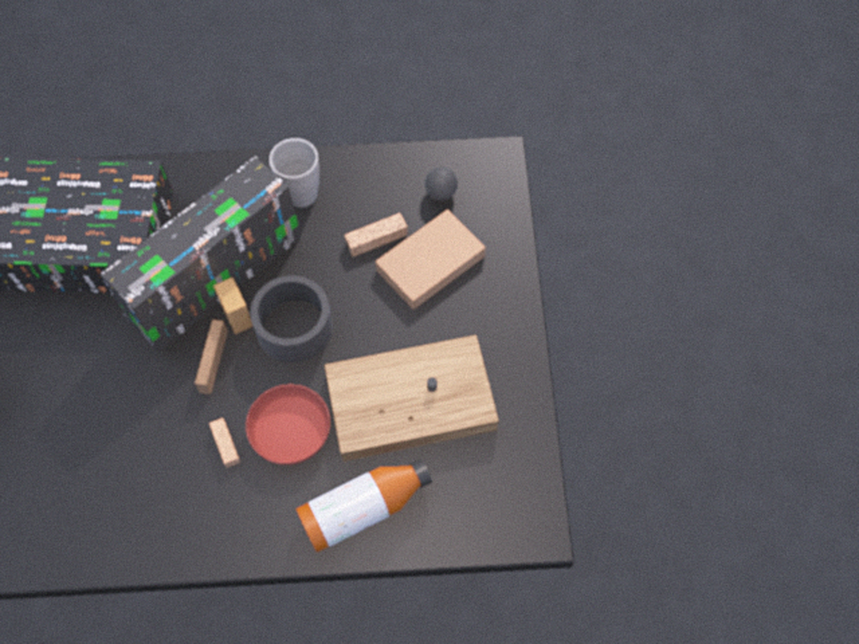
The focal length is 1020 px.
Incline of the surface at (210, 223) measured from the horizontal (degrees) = 0
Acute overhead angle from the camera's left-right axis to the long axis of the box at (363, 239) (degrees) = 25
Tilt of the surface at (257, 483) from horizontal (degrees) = 0
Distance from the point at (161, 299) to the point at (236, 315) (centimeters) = 9
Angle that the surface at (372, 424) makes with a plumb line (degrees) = 90
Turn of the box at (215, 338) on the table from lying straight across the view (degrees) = 81
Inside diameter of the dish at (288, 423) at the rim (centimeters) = 9
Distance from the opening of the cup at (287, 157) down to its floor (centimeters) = 7
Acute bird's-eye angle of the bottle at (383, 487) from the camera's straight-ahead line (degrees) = 63
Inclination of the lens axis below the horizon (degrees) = 63
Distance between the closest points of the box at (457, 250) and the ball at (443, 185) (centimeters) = 2
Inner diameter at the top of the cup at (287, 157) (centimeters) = 6
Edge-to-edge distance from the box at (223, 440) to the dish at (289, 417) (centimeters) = 2
